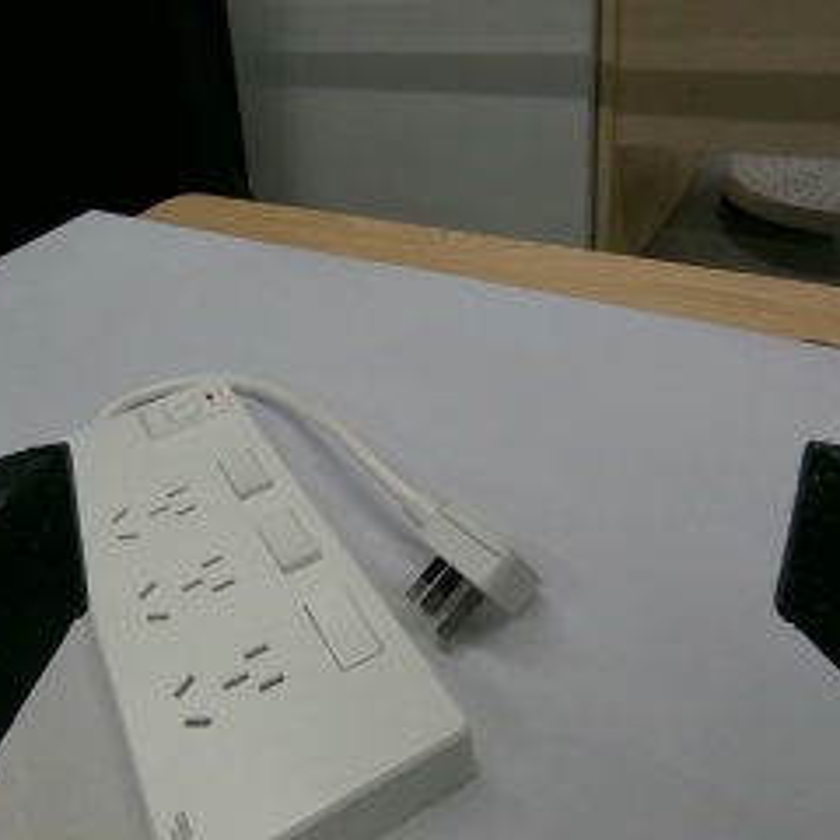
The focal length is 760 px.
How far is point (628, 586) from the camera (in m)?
0.259
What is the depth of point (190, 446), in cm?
31.8
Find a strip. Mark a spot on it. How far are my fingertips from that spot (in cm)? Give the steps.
Where the fingertips would meet: at (419, 463), depth ≈ 11.2 cm
Strip: at (253, 614), depth ≈ 24.1 cm
Ahead = object depth - fingertip depth = 24.1 - 11.2 = 12.9 cm
Right of the fingertips ≈ -4.2 cm
Down from the fingertips ≈ 5.5 cm
Total distance = sqrt(ahead^2 + right^2 + down^2) = sqrt(12.9^2 + (-4.2)^2 + 5.5^2) = 14.6 cm
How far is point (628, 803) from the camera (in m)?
0.202
